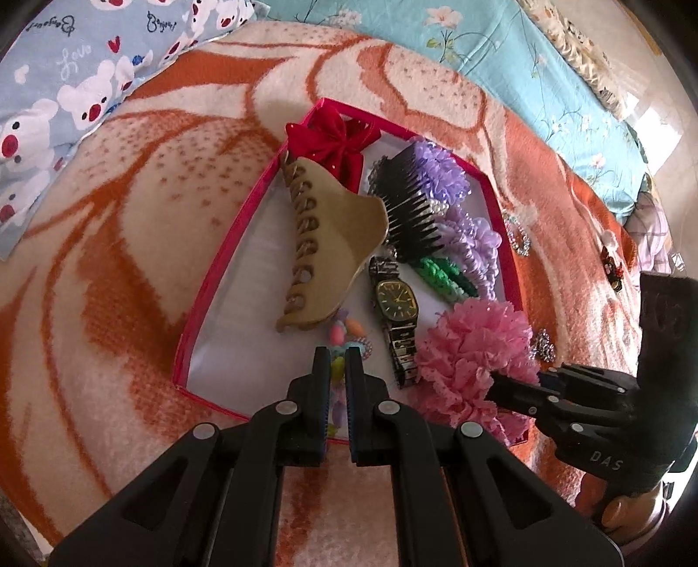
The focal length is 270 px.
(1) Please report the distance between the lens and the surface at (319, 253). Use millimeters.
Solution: Close to 138 millimeters.
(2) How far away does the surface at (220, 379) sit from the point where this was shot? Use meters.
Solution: The camera is 0.118 meters from the surface at (220, 379).
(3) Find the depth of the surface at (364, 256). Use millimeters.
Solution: About 146 millimeters.
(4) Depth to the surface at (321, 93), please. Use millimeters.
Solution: Close to 279 millimeters.
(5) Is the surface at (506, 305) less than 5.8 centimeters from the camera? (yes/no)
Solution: No
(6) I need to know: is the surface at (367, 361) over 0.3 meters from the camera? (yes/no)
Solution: No
